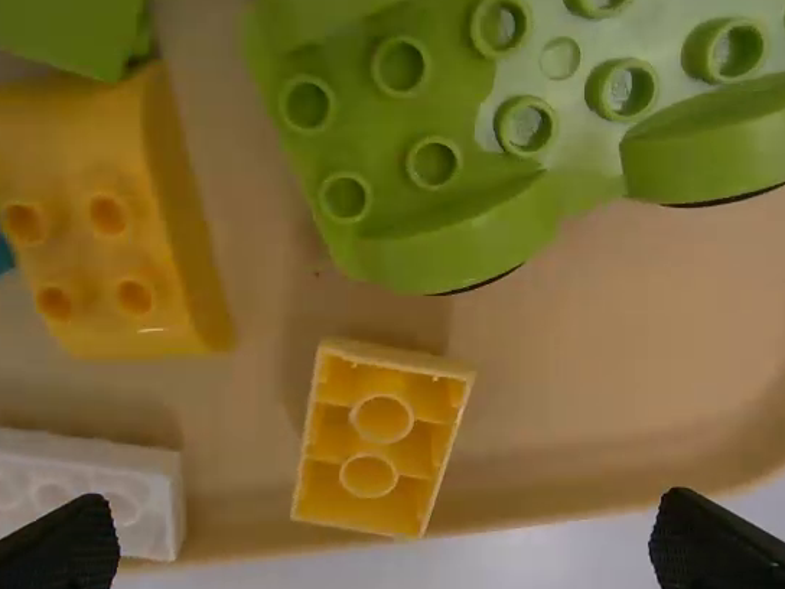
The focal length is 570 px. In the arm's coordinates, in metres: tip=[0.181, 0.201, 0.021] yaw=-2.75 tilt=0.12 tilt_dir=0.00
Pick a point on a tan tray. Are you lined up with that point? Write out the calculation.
Tan tray: at (651, 357)
Going straight down, the gripper lands at: (400, 429)
Error right in the image ≈ 0.059 m
Error up in the image ≈ 0.006 m
Image right, in the arm's axes = (cos(yaw), sin(yaw)) = (cos(-2.75), sin(-2.75)) = (-0.924, -0.382)
Image up, in the arm's axes = (-sin(yaw), cos(yaw)) = (0.382, -0.924)
Move = error right · image right + error up · image up = 0.059 · (-0.924, -0.382) + 0.006 · (0.382, -0.924) = (-0.052, -0.028) m
Target = tip + move = (0.181, 0.201) + (-0.052, -0.028) = (0.129, 0.173) m
Distance to move = √((-0.052)² + (-0.028)²) = 0.059 m
Lined up (within 0.02 m)? 0.059 ≥ 0.02, so no
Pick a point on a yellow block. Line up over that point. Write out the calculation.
Yellow block: at (84, 160)
Going straight down, the gripper lands at: (400, 429)
Error right in the image ≈ -0.057 m
Error up in the image ≈ 0.056 m
Image right, in the arm's axes = (cos(yaw), sin(yaw)) = (cos(-2.75), sin(-2.75)) = (-0.924, -0.382)
Image up, in the arm's axes = (-sin(yaw), cos(yaw)) = (0.382, -0.924)
Move = error right · image right + error up · image up = -0.057 · (-0.924, -0.382) + 0.056 · (0.382, -0.924) = (0.074, -0.030) m
Target = tip + move = (0.181, 0.201) + (0.074, -0.030) = (0.255, 0.171) m
Distance to move = √(0.074² + (-0.030)²) = 0.080 m
Already lined up (within 0.02 m)? 0.080 ≥ 0.02, so no
